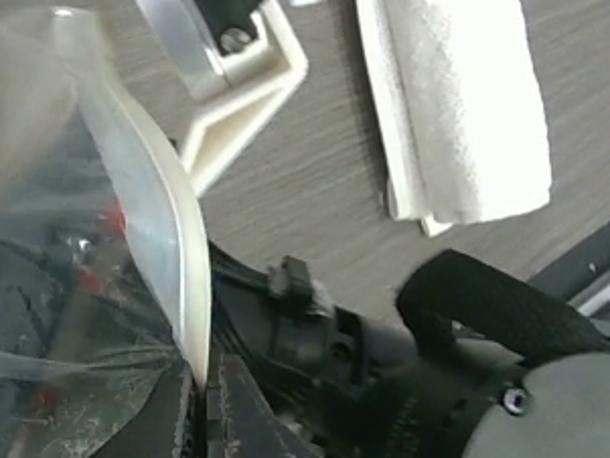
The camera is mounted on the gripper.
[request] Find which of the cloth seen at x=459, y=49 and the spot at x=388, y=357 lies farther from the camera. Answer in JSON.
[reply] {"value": "cloth seen at x=459, y=49"}
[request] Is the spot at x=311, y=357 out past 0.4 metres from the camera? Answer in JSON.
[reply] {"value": false}
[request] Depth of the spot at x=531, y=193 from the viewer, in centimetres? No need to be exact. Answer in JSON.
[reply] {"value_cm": 43}
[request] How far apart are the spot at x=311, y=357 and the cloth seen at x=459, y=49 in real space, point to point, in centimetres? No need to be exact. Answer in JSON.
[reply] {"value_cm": 26}
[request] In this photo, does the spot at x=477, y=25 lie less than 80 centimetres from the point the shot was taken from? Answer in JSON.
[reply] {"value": true}
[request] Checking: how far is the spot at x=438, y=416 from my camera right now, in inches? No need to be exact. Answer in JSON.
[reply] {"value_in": 6}
